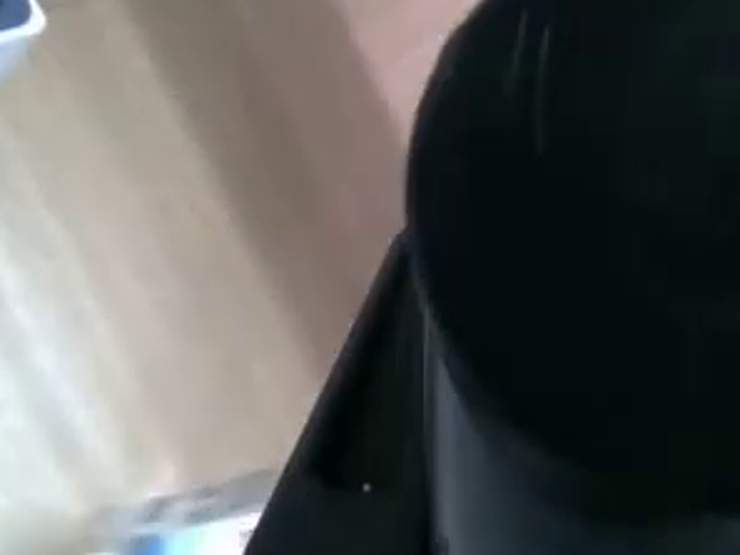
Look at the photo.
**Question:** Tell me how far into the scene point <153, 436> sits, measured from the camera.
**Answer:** around 45.2 centimeters

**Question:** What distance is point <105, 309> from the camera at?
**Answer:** around 45.1 centimeters

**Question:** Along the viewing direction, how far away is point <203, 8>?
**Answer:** around 54.0 centimeters

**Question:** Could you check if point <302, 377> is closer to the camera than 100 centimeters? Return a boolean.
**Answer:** true

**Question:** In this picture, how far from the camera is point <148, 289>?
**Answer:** around 46.9 centimeters

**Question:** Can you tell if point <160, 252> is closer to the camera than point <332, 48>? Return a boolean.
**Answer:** true

